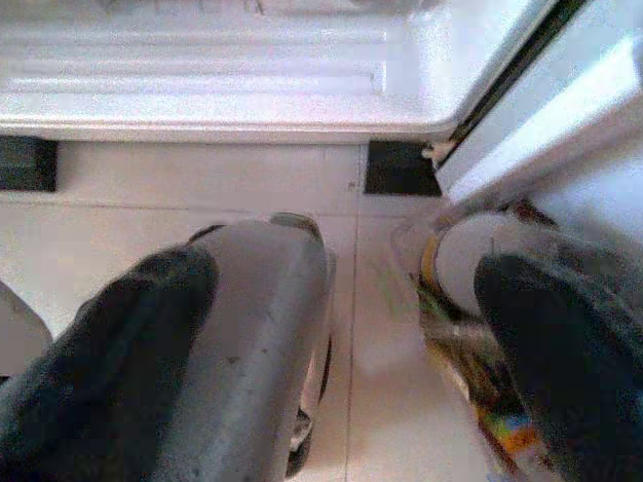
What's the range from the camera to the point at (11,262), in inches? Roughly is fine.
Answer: roughly 23 inches
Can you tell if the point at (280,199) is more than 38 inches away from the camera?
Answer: nope
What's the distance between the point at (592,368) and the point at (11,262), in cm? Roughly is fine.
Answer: roughly 69 centimetres
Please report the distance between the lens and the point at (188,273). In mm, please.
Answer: roughly 85 millimetres
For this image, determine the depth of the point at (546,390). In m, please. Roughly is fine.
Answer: roughly 0.08 metres
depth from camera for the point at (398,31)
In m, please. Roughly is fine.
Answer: roughly 0.44 metres
